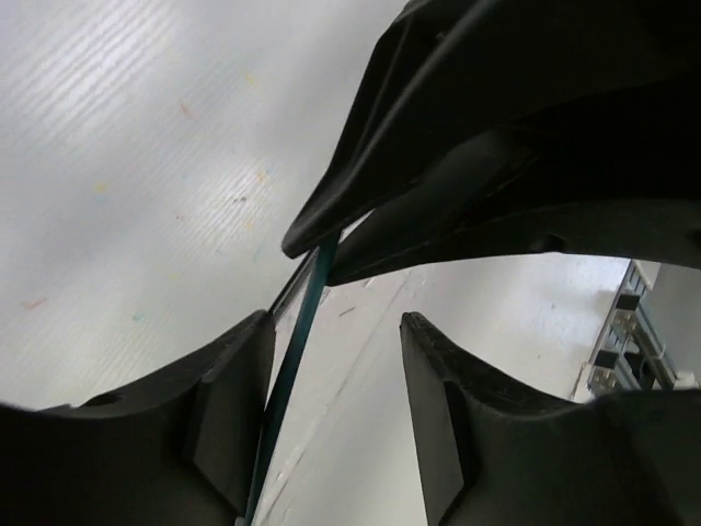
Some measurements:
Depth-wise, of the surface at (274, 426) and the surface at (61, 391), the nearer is the surface at (274, 426).
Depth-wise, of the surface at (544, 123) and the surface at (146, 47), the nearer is the surface at (544, 123).
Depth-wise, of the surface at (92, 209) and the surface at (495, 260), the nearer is the surface at (92, 209).
